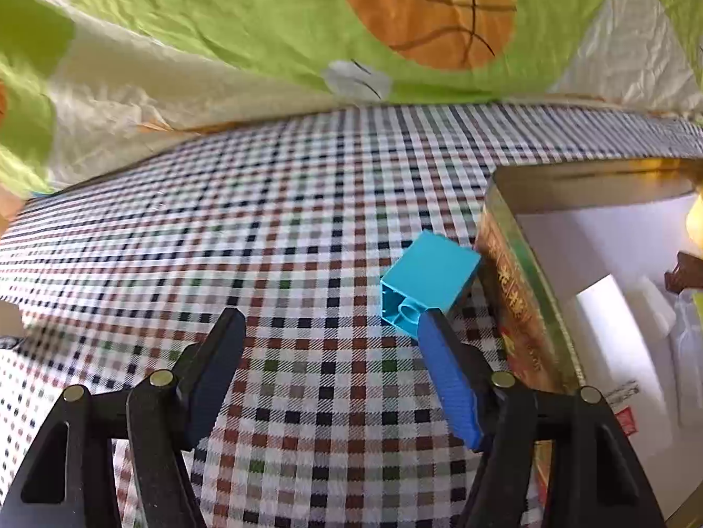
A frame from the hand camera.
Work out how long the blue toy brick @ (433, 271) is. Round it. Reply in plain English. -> 5 centimetres.
